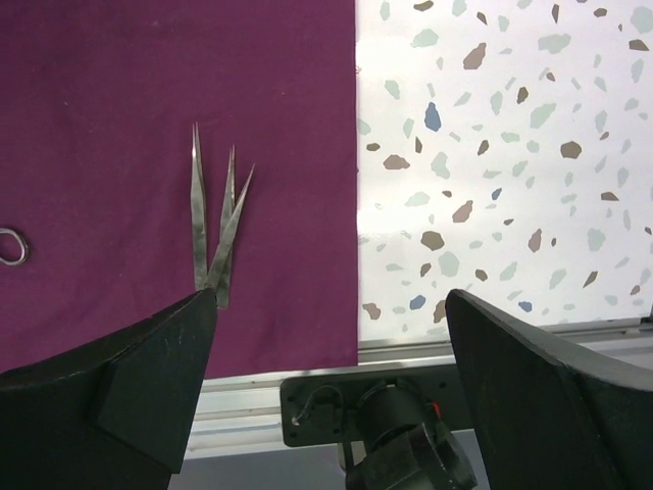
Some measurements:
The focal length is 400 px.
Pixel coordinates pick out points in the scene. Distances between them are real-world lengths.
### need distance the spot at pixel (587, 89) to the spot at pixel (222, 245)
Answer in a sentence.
I get 31.2 cm.

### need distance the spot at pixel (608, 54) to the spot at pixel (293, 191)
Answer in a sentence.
I get 26.8 cm.

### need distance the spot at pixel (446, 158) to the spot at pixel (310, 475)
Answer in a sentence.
I get 32.7 cm.

